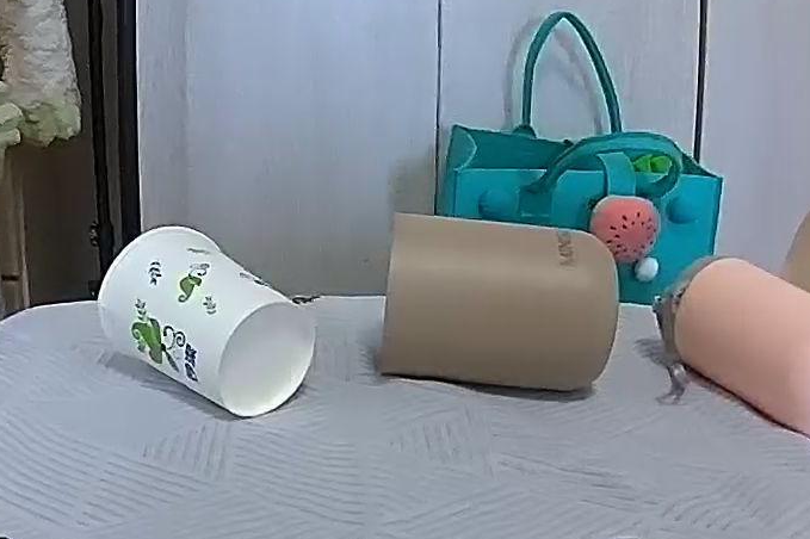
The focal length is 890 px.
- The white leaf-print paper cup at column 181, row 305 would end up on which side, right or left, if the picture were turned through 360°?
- Left.
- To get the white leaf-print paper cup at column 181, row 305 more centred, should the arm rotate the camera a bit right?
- No.
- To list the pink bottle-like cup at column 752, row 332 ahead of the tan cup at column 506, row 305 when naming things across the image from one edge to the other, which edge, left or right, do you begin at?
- Right.
